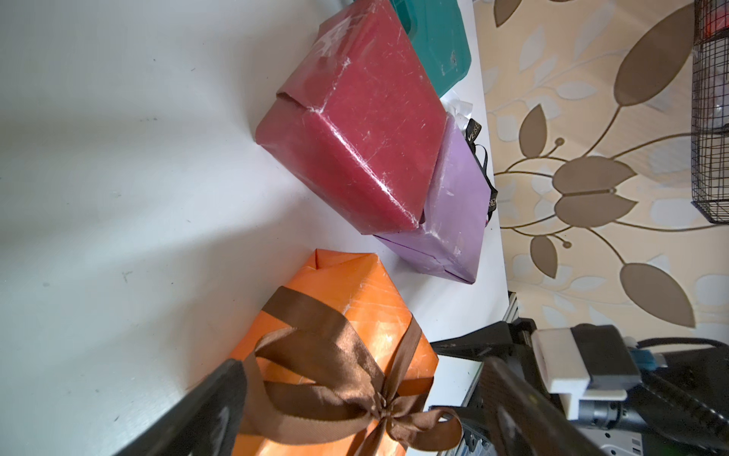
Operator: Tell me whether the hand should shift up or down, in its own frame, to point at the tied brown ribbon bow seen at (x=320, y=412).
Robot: down
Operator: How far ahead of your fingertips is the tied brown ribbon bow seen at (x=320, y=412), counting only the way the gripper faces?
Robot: 0.7 in
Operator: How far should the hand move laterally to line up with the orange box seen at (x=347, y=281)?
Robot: 0.4 in to the left
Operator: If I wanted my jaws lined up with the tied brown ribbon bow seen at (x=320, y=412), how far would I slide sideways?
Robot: 0.9 in to the left
